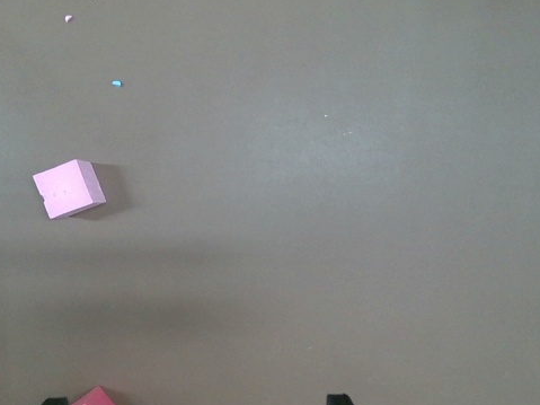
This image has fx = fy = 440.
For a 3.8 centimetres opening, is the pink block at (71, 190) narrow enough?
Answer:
No.
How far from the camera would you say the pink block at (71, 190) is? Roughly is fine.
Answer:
56 centimetres.
